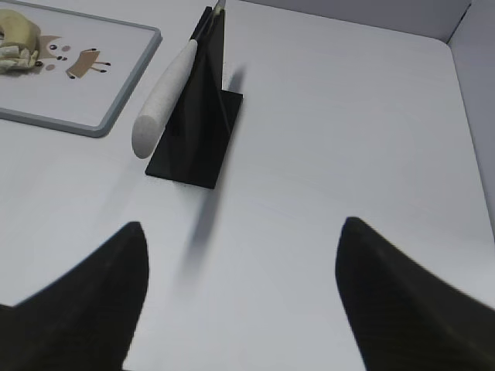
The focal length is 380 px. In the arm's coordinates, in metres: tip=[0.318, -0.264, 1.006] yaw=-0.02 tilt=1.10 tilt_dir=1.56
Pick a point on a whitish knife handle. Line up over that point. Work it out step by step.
Whitish knife handle: at (157, 110)
Where the gripper would land: below the image
Error right in the image ≈ -0.060 m
Error up in the image ≈ 0.150 m
Image right, in the arm's axes = (cos(yaw), sin(yaw)) = (cos(-0.02), sin(-0.02)) = (1.000, -0.020)
Image up, in the arm's axes = (-sin(yaw), cos(yaw)) = (0.020, 1.000)
Move = error right × image right + error up × image up = -0.060 × (1.000, -0.020) + 0.150 × (0.020, 1.000) = (-0.057, 0.151) m
Goal = tip + move = (0.318, -0.264) + (-0.057, 0.151) = (0.261, -0.113) m
Distance to move = √((-0.057)² + 0.151²) = 0.161 m
Lined up already (within 0.02 m)? 0.161 ≥ 0.02, so no
